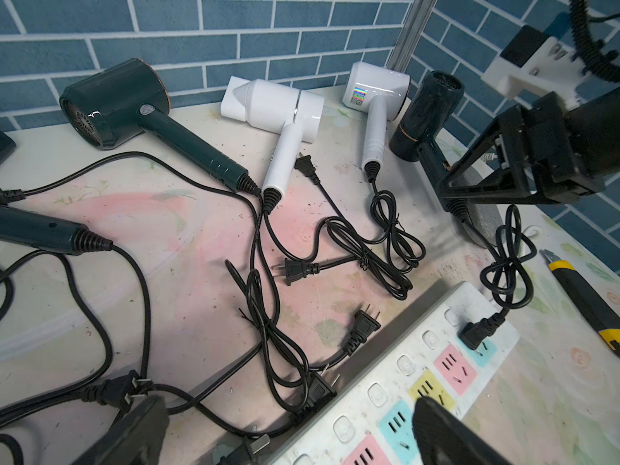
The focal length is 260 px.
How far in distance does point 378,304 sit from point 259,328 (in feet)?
0.473

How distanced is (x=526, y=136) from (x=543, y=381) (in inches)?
10.29

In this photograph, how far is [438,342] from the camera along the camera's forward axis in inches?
10.50

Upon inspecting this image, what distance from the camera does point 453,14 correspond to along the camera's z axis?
577mm

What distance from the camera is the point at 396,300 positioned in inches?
12.51

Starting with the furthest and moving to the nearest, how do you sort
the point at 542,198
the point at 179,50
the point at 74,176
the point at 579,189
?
the point at 179,50 > the point at 74,176 > the point at 542,198 > the point at 579,189

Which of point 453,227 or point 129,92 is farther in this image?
point 453,227

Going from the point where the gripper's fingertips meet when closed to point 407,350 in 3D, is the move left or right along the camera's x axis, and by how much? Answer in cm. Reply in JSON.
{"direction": "right", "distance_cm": 10.0}

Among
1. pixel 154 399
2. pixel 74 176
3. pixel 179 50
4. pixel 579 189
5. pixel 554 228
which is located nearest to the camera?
pixel 154 399

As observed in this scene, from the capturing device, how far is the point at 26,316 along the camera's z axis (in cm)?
21.1

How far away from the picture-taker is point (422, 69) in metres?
0.646

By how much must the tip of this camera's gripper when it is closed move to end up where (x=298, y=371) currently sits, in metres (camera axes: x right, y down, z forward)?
(-0.005, 0.070, 0.153)

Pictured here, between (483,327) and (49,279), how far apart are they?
1.407ft

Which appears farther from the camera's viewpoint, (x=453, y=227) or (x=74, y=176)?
(x=453, y=227)

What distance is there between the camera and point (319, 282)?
305 millimetres

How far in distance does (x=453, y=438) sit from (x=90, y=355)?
0.894 ft

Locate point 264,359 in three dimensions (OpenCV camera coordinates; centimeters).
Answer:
(-4.4, 11.2, 23.7)

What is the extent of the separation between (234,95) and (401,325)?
0.383 meters

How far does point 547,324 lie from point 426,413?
0.383 m

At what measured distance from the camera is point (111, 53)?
349 mm

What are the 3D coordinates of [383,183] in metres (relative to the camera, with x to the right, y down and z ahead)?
(0.116, -0.072, 0.435)

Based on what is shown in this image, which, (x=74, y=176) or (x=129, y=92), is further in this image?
(x=129, y=92)

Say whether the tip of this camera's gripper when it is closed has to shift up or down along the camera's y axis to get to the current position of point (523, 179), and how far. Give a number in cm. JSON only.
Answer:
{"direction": "up", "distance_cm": 9.4}

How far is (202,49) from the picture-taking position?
1.345ft

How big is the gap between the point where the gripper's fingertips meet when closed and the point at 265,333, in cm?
16.0

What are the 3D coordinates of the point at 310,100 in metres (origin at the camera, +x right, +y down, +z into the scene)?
(0.000, -0.182, 0.400)

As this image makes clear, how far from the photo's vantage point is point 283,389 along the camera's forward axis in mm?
233
